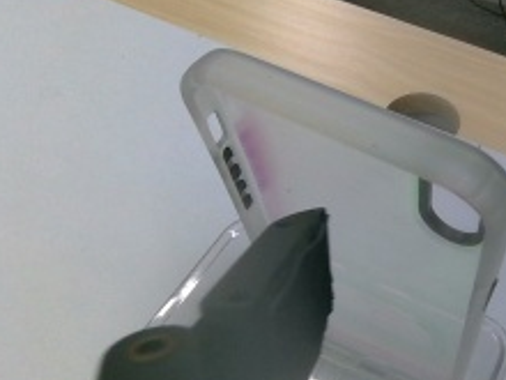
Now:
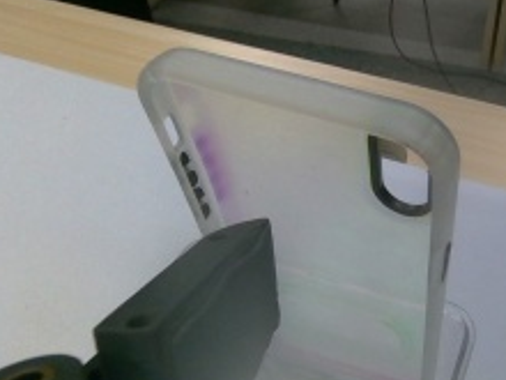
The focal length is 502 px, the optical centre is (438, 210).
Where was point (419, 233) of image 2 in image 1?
[466, 260]
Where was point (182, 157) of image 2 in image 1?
[225, 152]
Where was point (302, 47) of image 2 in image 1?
out of view
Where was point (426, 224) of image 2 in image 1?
[474, 255]
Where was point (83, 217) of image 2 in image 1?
[138, 165]
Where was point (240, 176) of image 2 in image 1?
[284, 178]
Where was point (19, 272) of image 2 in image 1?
[78, 215]
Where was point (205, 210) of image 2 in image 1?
[247, 201]
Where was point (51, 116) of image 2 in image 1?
[111, 55]
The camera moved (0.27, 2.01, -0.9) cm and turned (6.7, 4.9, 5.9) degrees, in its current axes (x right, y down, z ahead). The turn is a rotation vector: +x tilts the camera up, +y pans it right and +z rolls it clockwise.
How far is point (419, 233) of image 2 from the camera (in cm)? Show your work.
In image 1: (466, 260)
Lens distortion: small
With the camera's turn undone = (466, 260) rotated by (-6.7, -4.9, -5.9) degrees = (431, 319)
Shift in y = 319 - 233 = 86 px
Pixels from centre = 319 - 210 = 109 px
Depth = (focal length × move down - pixels from centre × move ahead) / shift = (502 × 2.01 - 109 × (-0.9)) / 86 = (1009.02 - (-98.1)) / 86 = 1107.12 / 86 = 12.9 cm
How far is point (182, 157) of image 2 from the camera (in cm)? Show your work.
In image 1: (225, 152)
Lens distortion: small
With the camera's turn undone = (225, 152) rotated by (-6.7, -4.9, -5.9) degrees = (171, 235)
Shift in y = 235 - 157 = 78 px
Pixels from centre = 235 - 210 = 25 px
Depth = (focal length × move down - pixels from centre × move ahead) / shift = (502 × 2.01 - 25 × (-0.9)) / 78 = (1009.02 - (-22.5)) / 78 = 1031.52 / 78 = 13.2 cm
